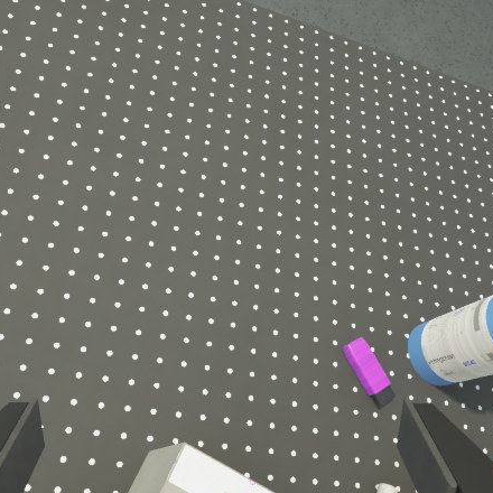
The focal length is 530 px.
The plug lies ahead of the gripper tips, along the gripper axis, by 20.0 centimeters.
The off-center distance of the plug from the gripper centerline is 9.6 centimeters right.
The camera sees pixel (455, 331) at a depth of 33.4 centimeters.
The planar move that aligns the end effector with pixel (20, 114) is 13.0 centimeters left and 4.4 centimeters up.
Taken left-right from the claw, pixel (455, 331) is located 14.8 centimeters right.
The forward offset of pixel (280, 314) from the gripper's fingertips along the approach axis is 21.7 centimeters.
